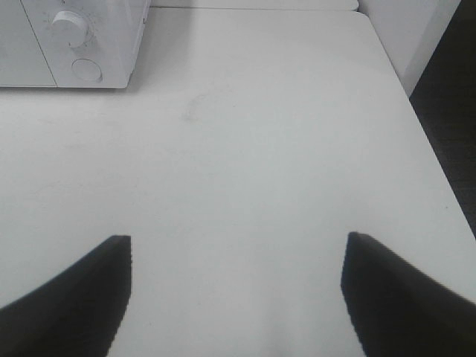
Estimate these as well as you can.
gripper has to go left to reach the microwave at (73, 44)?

Yes.

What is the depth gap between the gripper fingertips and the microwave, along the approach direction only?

349 millimetres.

